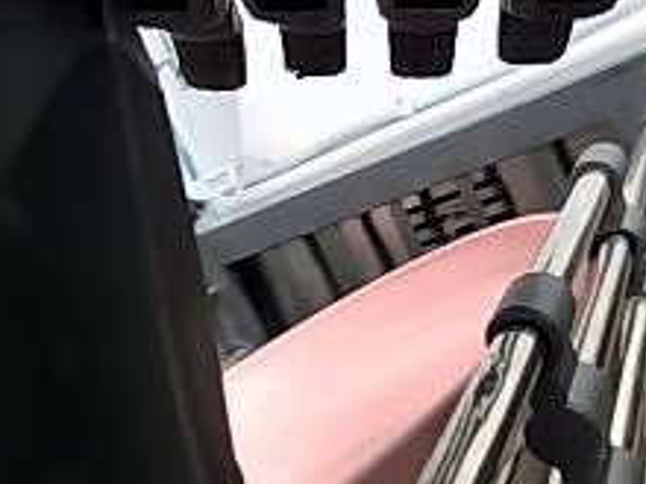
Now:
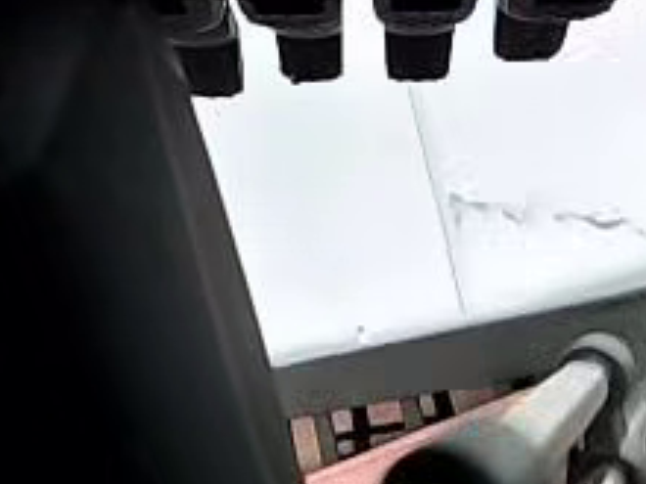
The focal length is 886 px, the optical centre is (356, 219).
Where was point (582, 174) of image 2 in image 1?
out of view
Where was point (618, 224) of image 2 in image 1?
out of view
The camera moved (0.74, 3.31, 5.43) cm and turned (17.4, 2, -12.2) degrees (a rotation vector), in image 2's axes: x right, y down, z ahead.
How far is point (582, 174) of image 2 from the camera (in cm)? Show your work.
Match in image 1: out of view, so can't triangulate
Depth ≈ 39.8 cm
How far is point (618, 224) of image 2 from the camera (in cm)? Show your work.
Match in image 1: out of view, so can't triangulate
Depth ≈ 39.1 cm
